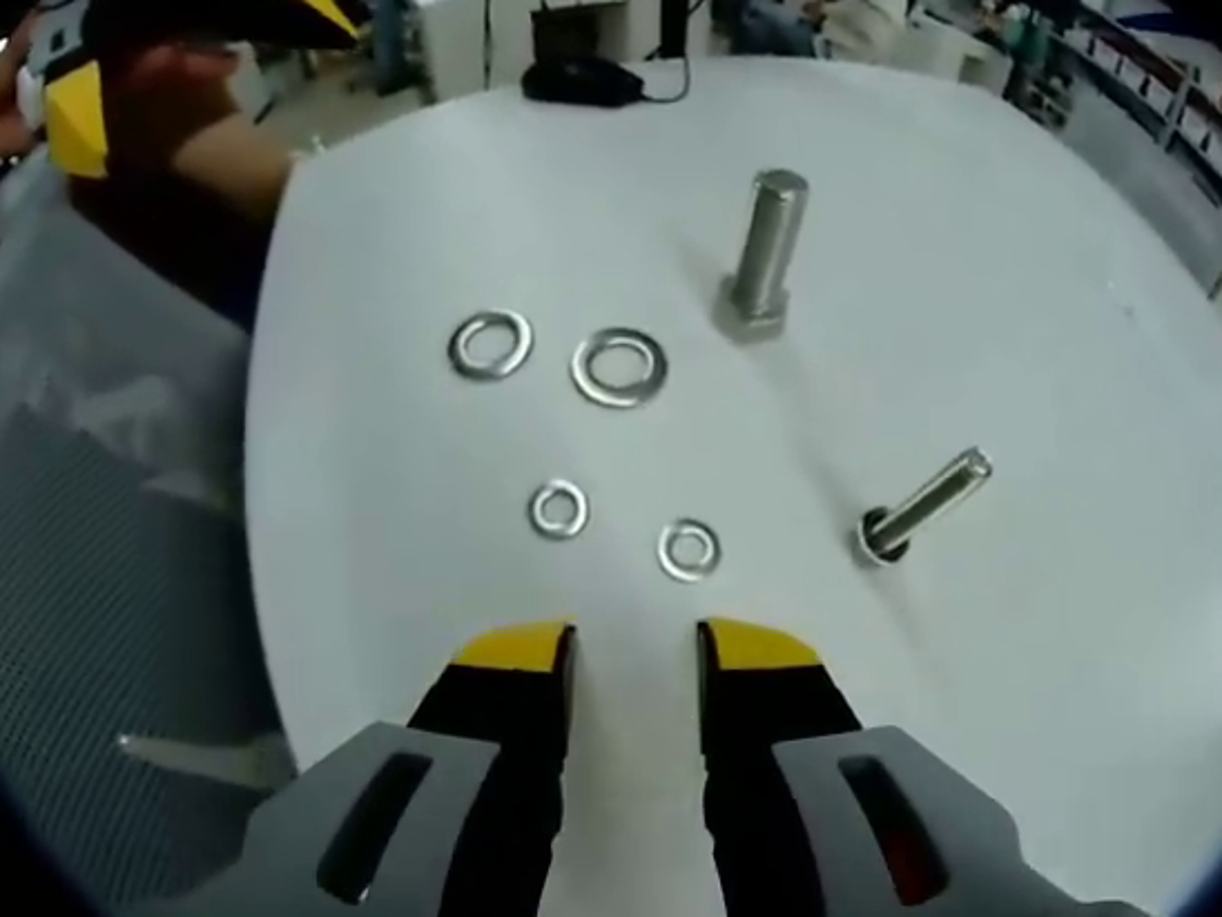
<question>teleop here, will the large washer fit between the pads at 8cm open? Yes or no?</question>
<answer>Yes</answer>
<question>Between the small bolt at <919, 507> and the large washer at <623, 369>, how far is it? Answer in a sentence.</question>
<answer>A string stretched from the large washer to the small bolt at <919, 507> would measure 11.5cm.</answer>
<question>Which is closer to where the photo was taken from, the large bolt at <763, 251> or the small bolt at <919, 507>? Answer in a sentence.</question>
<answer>In the depth comparison of the large bolt at <763, 251> and the small bolt at <919, 507>, the closer one is the small bolt.</answer>
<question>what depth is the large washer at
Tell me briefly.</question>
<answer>The depth of the large washer is 17.9cm.</answer>
